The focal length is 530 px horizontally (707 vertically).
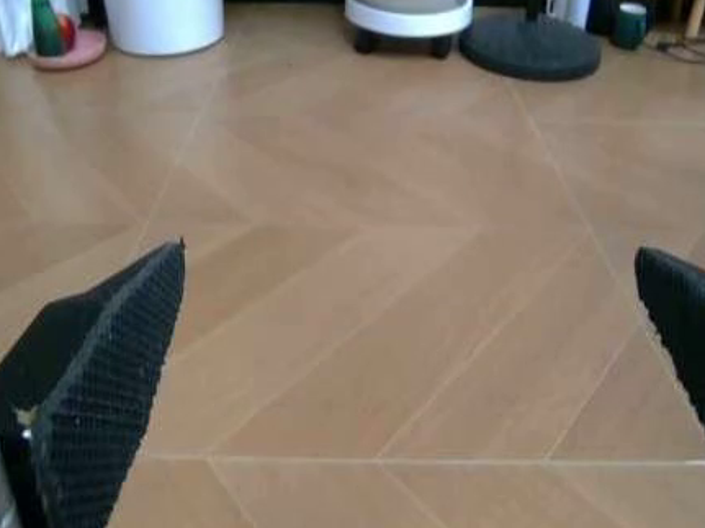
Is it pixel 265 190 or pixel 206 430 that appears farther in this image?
pixel 265 190

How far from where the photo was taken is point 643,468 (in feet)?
2.122

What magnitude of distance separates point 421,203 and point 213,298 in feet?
1.401

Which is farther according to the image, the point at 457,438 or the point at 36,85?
the point at 36,85

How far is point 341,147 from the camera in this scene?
3.905 feet

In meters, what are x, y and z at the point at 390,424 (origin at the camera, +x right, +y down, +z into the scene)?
(0.048, 0.154, 0.684)

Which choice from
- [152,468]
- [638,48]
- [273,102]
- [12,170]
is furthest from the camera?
[638,48]

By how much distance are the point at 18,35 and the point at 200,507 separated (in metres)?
1.430

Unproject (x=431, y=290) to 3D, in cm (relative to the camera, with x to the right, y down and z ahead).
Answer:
(12.8, 3.1, 86.3)

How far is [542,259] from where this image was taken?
923mm

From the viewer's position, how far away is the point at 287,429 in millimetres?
676

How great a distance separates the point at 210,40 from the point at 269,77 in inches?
11.89

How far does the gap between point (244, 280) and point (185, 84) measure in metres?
0.742

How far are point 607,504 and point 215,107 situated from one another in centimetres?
109.8

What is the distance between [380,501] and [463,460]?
0.114 m

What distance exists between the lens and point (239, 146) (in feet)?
3.908

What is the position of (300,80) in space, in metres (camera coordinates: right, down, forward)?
(-0.146, -0.384, 1.462)

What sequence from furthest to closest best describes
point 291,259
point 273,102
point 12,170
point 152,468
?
point 273,102 > point 12,170 > point 291,259 > point 152,468

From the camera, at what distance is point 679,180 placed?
1121mm

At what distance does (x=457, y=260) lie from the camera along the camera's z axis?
0.919 metres

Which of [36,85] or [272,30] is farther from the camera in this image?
[272,30]

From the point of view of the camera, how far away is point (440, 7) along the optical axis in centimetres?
153.0

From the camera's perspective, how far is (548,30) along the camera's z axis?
1599 mm
